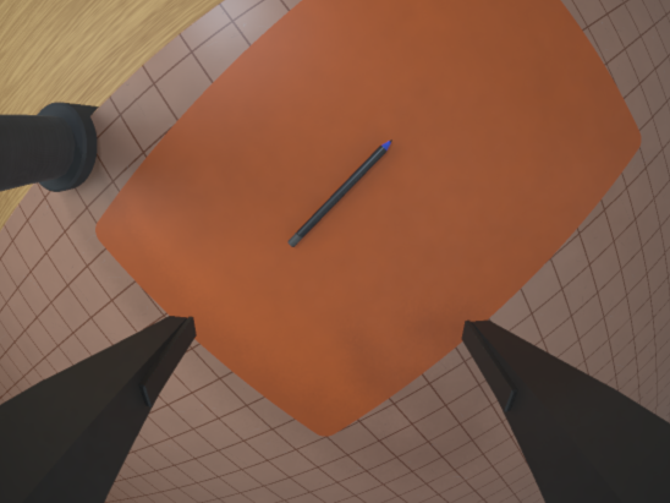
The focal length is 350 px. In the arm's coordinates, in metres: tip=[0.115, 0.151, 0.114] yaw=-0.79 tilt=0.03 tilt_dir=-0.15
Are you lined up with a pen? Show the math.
Pen: pixel (339, 193)
Going straight down, the gripper lands at: (324, 210)
Error right in the image ≈ 0.012 m
Error up in the image ≈ 0.015 m
Image right, in the arm's axes = (cos(yaw), sin(yaw)) = (cos(-0.79), sin(-0.79)) = (0.704, -0.710)
Image up, in the arm's axes = (-sin(yaw), cos(yaw)) = (0.710, 0.704)
Move = error right × image right + error up × image up = 0.012 × (0.704, -0.710) + 0.015 × (0.710, 0.704) = (0.019, 0.002) m
Target = tip + move = (0.115, 0.151) + (0.019, 0.002) = (0.134, 0.153) m
Length of the move = √(0.019² + 0.002²) = 0.019 m
Lined up (within 0.02 m)? 0.019 < 0.02, so yes
